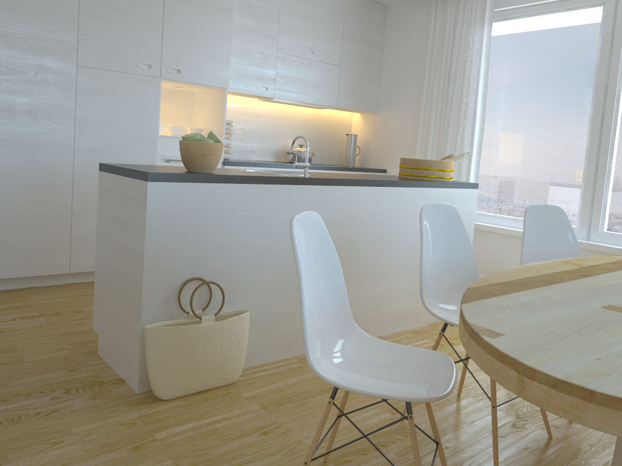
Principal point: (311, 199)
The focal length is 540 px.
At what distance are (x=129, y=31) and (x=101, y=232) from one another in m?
1.86

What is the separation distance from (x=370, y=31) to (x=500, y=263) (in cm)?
272

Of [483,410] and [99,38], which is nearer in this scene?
[483,410]

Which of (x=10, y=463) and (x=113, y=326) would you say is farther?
(x=113, y=326)

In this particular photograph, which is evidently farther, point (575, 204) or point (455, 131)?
point (455, 131)

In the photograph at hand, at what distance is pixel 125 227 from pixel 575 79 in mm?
3711

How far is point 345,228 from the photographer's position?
298 centimetres

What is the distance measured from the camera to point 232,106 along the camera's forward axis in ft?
16.9

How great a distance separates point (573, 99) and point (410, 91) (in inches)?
64.5

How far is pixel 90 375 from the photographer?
8.00ft

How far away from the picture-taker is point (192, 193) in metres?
2.35

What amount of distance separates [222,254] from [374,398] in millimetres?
950

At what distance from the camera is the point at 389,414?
2280 mm

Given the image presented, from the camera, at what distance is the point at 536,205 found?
9.18ft

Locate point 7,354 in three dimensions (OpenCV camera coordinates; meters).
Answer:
(-1.46, 0.75, 2.59)

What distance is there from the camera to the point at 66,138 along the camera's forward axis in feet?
12.1

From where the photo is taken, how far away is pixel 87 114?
3754mm

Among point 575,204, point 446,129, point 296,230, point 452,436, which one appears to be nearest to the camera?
point 296,230

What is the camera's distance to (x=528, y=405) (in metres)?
2.46

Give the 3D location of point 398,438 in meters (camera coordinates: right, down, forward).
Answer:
(0.34, 0.93, 2.09)

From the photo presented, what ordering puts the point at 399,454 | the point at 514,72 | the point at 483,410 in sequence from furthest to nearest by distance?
the point at 514,72
the point at 483,410
the point at 399,454

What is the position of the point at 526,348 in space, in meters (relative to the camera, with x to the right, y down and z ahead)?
(0.43, 0.30, 1.07)

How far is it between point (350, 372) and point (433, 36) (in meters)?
4.36
